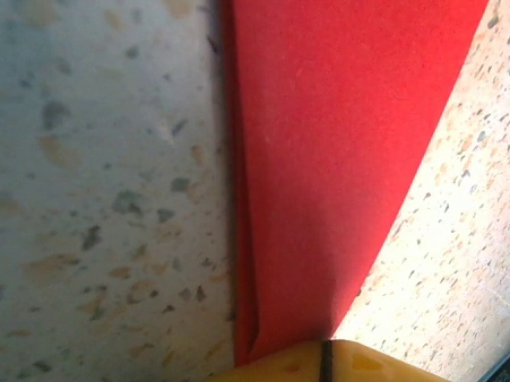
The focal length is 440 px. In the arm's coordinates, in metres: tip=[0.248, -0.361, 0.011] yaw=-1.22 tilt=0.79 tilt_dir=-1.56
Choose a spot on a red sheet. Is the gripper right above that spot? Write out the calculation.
Red sheet: pixel (348, 26)
Going straight down, the gripper lands at: (313, 352)
Gap right in the image: about 0.007 m
Gap up in the image: about 0.068 m
Image right, in the arm's axes = (cos(yaw), sin(yaw)) = (cos(-1.22), sin(-1.22)) = (0.344, -0.939)
Image up, in the arm's axes = (-sin(yaw), cos(yaw)) = (0.939, 0.344)
Move = gap right * image right + gap up * image up = 0.007 * (0.344, -0.939) + 0.068 * (0.939, 0.344) = (0.066, 0.017) m
Goal = tip + move = (0.248, -0.361) + (0.066, 0.017) = (0.314, -0.344) m
Length of the move = sqrt(0.066^2 + 0.017^2) = 0.068 m
Lined up (within 0.02 m)? 0.068 >= 0.02, so no
